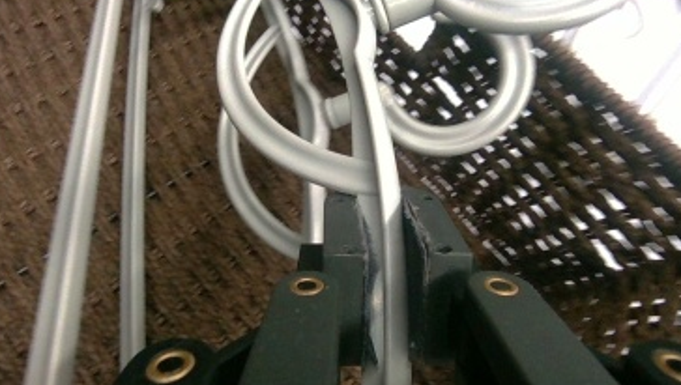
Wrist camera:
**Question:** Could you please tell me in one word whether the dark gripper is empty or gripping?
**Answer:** Gripping

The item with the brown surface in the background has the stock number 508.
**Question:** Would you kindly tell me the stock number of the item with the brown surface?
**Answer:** Stock number 508

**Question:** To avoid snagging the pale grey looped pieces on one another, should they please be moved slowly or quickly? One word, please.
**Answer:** Slowly

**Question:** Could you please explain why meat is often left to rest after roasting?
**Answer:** Resting helps the meat hold on to its juices when it is carved.

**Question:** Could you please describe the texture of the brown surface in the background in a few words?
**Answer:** Coarse open weave with gaps

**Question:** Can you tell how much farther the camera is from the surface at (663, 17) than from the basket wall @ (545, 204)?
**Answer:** 225 millimetres.

